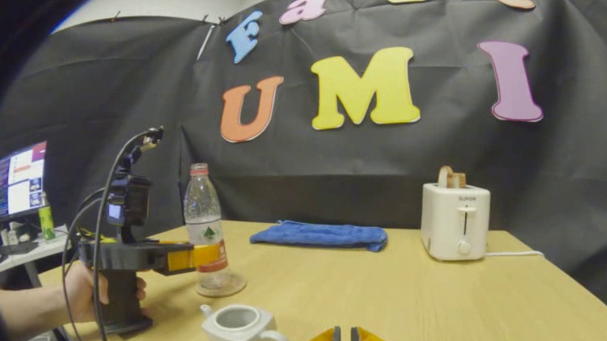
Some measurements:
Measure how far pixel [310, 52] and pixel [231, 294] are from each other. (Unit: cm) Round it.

I'd say 93 cm.

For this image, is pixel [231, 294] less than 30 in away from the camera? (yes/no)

Yes

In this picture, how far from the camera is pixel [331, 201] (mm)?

Maybe 783 mm.

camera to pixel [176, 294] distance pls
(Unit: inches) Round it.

That's 14 in.

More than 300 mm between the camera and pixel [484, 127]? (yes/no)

Yes

